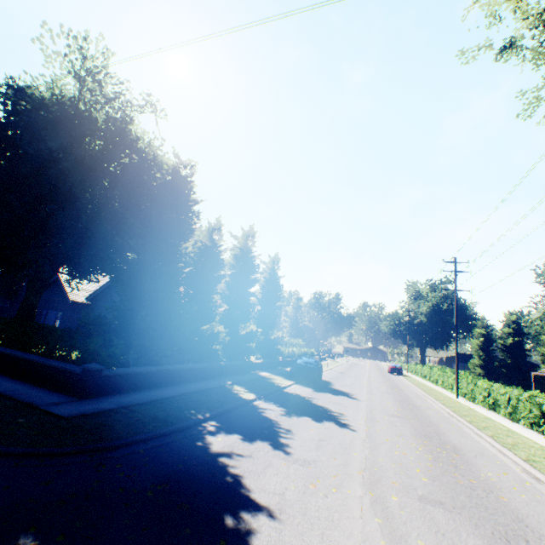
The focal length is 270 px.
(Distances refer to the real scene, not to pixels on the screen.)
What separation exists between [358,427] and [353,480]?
4.32 m

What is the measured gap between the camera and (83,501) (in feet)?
12.4

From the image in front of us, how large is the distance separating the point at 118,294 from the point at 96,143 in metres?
8.41

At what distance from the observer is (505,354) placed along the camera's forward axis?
49250 millimetres

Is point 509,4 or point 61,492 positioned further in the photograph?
point 509,4

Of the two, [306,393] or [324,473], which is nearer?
[324,473]

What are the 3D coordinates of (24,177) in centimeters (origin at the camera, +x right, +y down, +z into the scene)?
(-956, -366, 1049)

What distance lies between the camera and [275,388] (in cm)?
1417

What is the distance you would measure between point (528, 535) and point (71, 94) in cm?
2185

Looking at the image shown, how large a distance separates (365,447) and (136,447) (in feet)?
19.5

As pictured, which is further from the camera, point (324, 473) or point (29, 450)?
point (324, 473)

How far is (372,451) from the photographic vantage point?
7.40 metres

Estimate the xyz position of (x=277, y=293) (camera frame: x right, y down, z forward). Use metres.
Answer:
(0.47, 2.10, 27.47)

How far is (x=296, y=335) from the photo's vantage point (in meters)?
67.8

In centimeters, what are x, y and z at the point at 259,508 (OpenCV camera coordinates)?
(-20, 362, 418)

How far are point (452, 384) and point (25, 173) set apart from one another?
33.2 m

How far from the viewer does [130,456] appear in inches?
205

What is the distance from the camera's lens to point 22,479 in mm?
4031

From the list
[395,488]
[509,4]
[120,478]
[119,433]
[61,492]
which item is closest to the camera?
[61,492]

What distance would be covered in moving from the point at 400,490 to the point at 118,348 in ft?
29.3

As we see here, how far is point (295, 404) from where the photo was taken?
11672mm

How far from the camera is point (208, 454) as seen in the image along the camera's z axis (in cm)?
580

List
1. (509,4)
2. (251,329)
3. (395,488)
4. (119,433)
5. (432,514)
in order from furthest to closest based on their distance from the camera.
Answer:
(251,329) → (509,4) → (119,433) → (395,488) → (432,514)
